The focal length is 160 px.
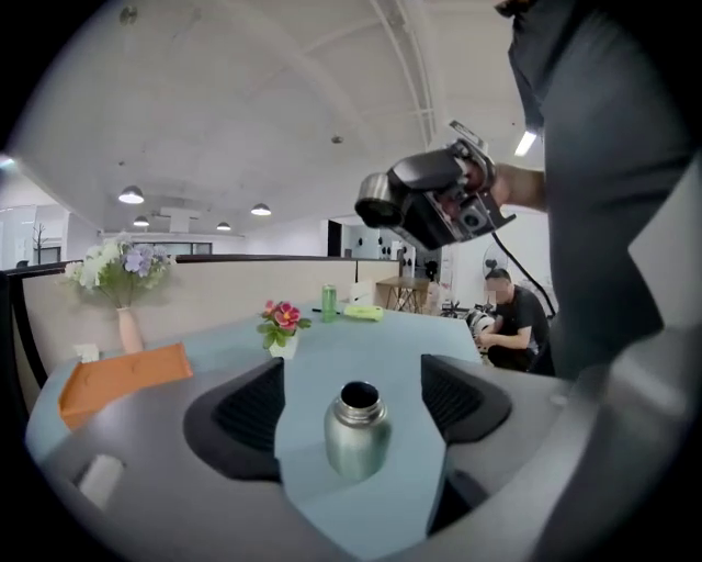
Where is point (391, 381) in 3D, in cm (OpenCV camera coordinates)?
(8.3, 21.3, 30.9)

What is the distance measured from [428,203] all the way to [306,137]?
384.9 centimetres

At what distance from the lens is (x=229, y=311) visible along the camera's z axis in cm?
56.1

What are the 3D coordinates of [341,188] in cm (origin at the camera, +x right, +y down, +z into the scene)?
(-24.4, -235.2, 393.7)

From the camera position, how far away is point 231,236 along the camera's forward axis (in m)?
5.188

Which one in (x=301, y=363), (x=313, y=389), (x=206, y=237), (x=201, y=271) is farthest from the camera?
(x=206, y=237)

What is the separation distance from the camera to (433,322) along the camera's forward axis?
2.160 feet

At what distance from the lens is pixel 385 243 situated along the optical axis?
16.928 ft

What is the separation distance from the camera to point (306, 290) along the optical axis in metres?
0.950

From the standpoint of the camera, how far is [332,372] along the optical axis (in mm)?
337

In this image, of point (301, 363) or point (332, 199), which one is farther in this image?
point (332, 199)

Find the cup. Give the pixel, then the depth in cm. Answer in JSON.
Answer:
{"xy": [355, 429], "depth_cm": 11.5}

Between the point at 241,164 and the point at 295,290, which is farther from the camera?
the point at 241,164

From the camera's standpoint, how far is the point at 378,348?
44.9 cm

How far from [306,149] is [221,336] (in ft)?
13.290

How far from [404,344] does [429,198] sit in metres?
0.415

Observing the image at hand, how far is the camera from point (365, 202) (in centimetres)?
13.9

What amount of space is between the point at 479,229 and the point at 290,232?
5.290 m
